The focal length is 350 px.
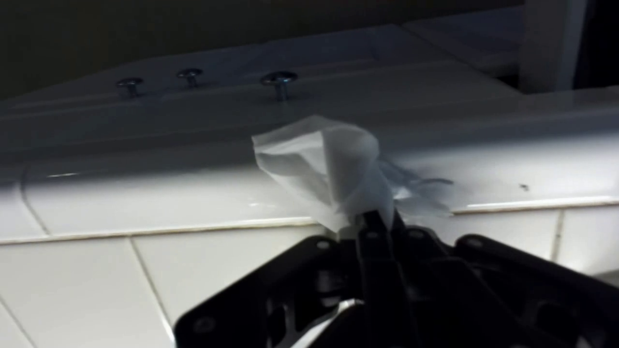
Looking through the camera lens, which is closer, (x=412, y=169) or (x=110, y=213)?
(x=412, y=169)

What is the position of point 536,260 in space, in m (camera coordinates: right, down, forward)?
(0.070, 0.026, 0.111)

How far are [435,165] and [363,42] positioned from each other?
484 millimetres

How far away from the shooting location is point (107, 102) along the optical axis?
1.341 ft

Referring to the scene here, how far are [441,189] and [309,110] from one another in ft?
0.401

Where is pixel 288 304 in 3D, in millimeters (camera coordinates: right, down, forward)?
(-7, 37, 102)

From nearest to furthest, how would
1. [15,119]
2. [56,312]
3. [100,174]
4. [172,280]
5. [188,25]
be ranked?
[100,174], [172,280], [56,312], [15,119], [188,25]

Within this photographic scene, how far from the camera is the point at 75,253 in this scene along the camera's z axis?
0.208 meters

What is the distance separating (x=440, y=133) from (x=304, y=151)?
6.1cm

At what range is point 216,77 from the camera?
45.8 centimetres

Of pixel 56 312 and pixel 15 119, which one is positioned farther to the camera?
pixel 15 119

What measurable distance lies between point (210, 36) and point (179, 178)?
3.156 feet

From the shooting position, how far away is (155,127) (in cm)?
27.4

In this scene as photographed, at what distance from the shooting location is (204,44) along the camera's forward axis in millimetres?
1028

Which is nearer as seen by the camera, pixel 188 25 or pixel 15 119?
pixel 15 119

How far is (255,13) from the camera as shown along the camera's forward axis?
3.245 feet

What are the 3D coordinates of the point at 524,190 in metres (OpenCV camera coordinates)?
(0.096, 0.006, 0.161)

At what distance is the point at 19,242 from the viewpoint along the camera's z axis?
20.8cm

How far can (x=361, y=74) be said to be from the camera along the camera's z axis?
1.134ft

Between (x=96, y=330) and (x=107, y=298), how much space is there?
36mm

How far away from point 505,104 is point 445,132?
0.146 ft

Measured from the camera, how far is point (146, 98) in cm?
39.6

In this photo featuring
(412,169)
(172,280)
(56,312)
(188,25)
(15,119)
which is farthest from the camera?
(188,25)
